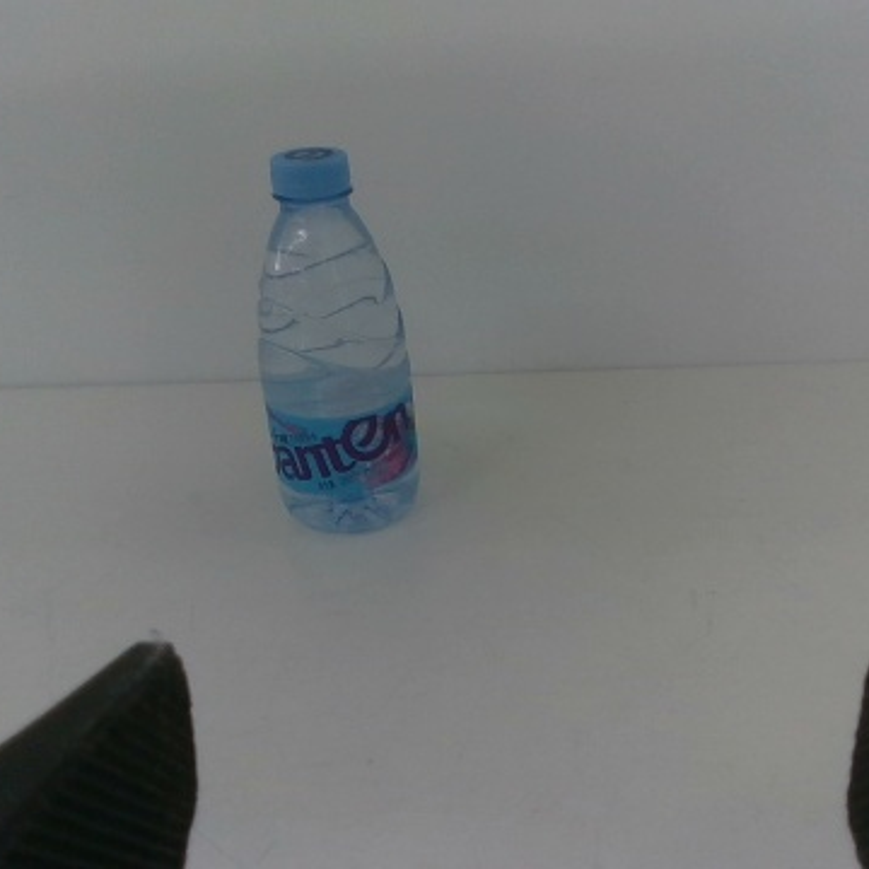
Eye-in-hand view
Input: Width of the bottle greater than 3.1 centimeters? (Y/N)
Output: Y.
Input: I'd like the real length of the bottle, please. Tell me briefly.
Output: Looks like 16.8 centimeters.
